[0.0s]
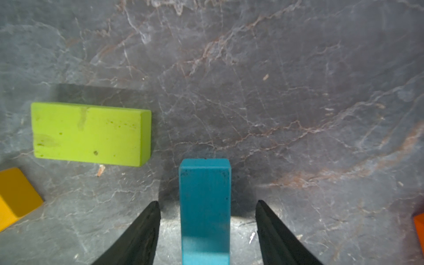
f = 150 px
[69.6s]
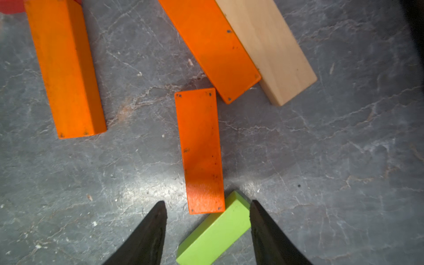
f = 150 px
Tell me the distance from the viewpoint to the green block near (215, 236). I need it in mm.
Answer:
125 mm
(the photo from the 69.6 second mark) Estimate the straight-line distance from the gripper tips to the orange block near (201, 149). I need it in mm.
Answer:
40 mm
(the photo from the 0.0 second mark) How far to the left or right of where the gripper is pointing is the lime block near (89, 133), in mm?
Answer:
left by 68 mm
